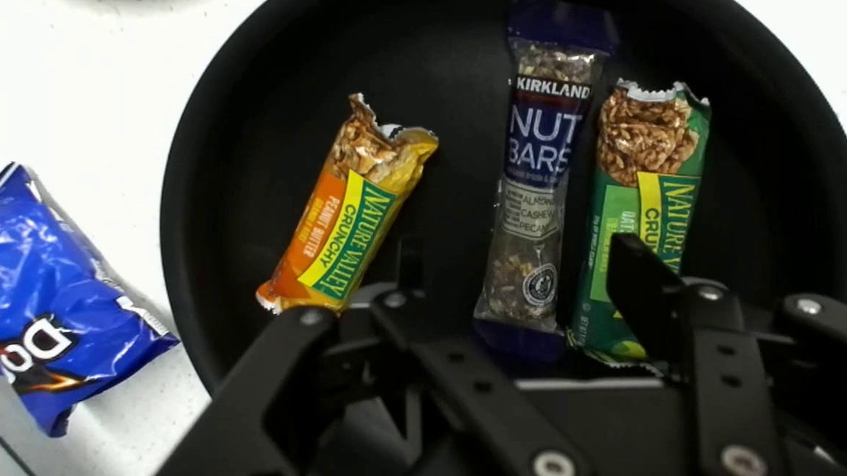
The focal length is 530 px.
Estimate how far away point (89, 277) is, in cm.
30.4
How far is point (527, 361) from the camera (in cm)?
26.6
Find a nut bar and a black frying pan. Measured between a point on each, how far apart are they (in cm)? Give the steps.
Nut bar: pixel (378, 154), depth ≈ 23.9 cm
Black frying pan: pixel (382, 26), depth ≈ 23.4 cm
Offset in the image plane ≈ 5.6 cm
Depth offset = 23.9 - 23.4 = 0.5 cm
Distance = sqrt(offset in the image plane^2 + depth offset^2) = sqrt(5.6^2 + 0.5^2) = 5.6 cm
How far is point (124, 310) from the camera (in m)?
0.304
